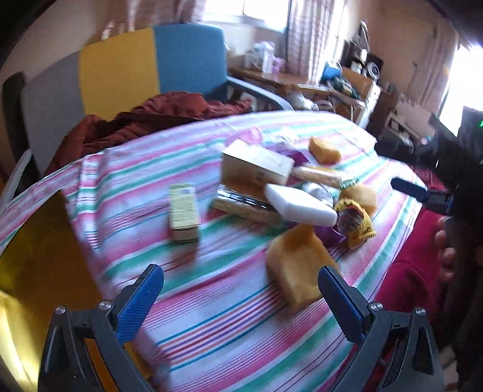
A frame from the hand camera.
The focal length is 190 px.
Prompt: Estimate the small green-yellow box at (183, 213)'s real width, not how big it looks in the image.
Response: Maybe 4 centimetres.

